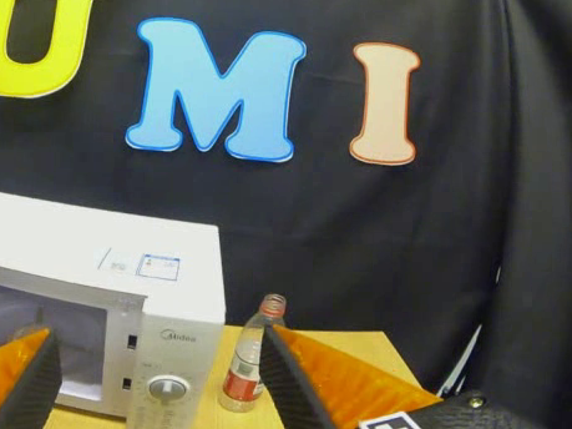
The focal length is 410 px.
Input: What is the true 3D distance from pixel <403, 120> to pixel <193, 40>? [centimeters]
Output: About 50.0cm.
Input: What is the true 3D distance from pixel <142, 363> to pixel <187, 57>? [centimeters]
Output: About 64.8cm.
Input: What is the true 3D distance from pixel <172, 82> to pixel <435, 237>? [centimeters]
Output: About 72.3cm.
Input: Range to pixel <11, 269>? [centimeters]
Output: About 32.7cm.
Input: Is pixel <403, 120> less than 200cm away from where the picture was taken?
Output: Yep.
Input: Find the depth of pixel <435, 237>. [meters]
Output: About 0.937m.
